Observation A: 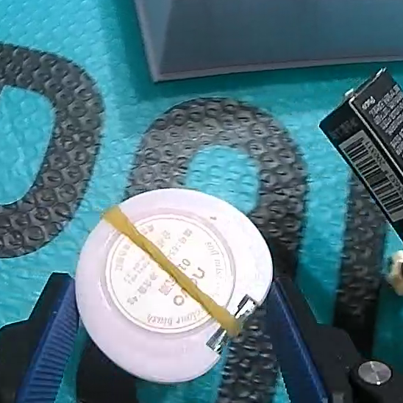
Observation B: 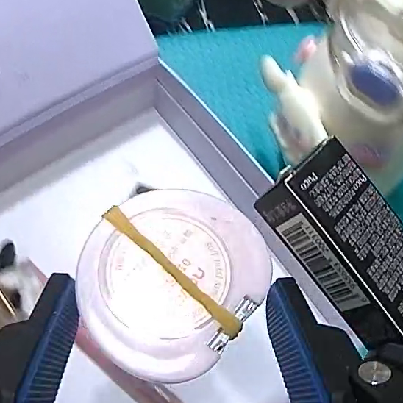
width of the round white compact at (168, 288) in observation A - 1.9 inches.
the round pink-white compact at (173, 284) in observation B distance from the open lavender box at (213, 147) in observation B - 7.3 inches.
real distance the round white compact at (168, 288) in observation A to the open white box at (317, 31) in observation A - 5.7 inches.
